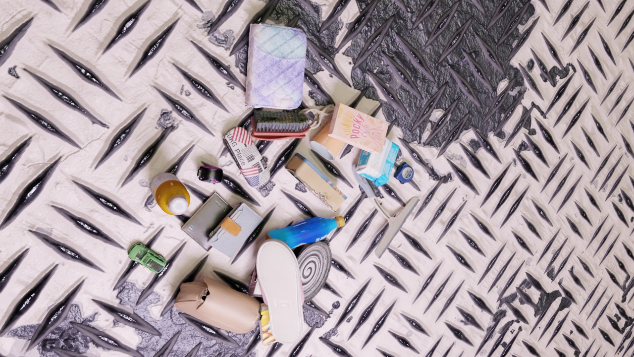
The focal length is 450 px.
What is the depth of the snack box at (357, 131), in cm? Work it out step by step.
Edge pixels: (331, 118), (384, 140)
Physical size ≈ 14.7 cm
Size in the image = √((384 - 331)² + (140 - 118)²) = 57 px
Depth = focal length × physical size / size in the image = 450 × 14.7 / 57 = 116.1 cm
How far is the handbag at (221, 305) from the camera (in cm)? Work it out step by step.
Edge pixels: (179, 287), (257, 324)
Physical size ≈ 20.9 cm
Size in the image = √((257 - 179)² + (324 - 287)²) = 86 px
Depth = focal length × physical size / size in the image = 450 × 20.9 / 86 = 109.4 cm
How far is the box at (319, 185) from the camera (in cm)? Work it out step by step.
Edge pixels: (290, 158), (341, 205)
Physical size ≈ 17.8 cm
Size in the image = √((341 - 290)² + (205 - 158)²) = 69 px
Depth = focal length × physical size / size in the image = 450 × 17.8 / 69 = 116.1 cm
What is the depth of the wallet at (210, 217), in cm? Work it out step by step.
Edge pixels: (226, 202), (193, 239)
Physical size ≈ 12.3 cm
Size in the image = √((226 - 193)² + (239 - 202)²) = 50 px
Depth = focal length × physical size / size in the image = 450 × 12.3 / 50 = 110.7 cm
